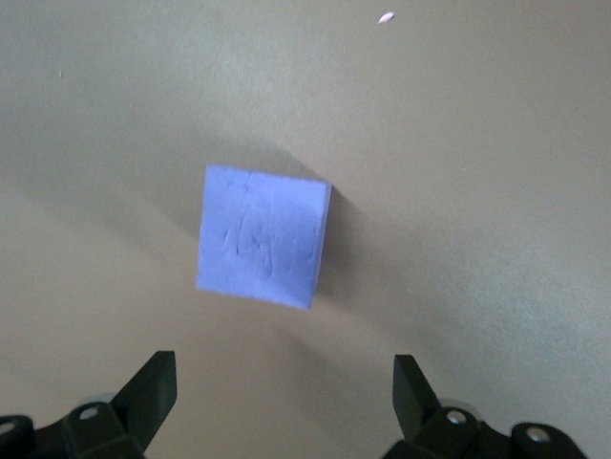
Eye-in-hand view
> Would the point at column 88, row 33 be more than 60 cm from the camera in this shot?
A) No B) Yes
A
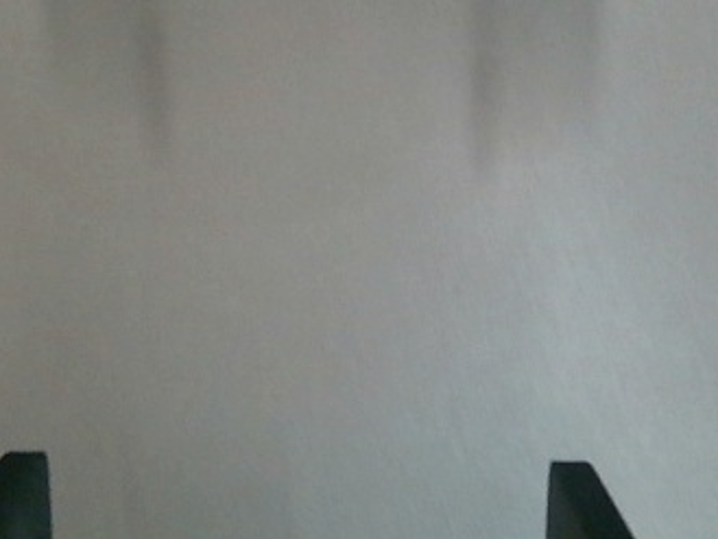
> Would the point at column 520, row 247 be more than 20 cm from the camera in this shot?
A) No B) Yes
B
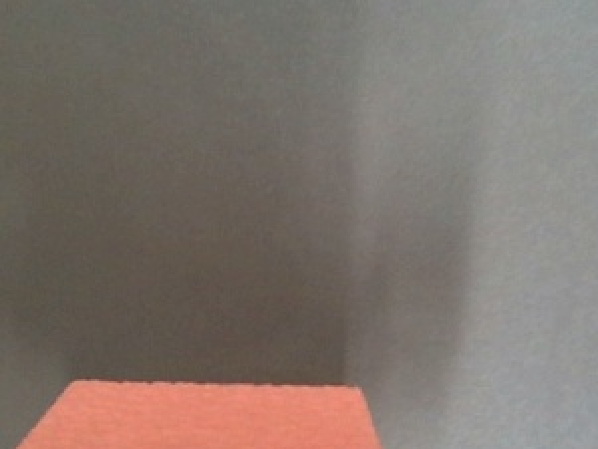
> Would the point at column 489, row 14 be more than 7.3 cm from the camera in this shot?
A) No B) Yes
B
